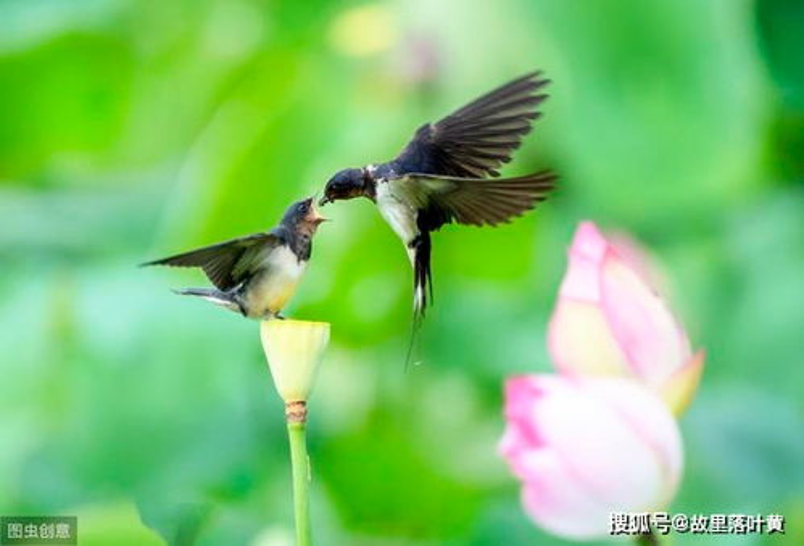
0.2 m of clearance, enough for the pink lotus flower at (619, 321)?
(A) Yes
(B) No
(A) Yes
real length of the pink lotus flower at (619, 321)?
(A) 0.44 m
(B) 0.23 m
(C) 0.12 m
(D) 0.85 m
(C) 0.12 m
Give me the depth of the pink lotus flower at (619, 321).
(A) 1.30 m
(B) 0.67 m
(A) 1.30 m
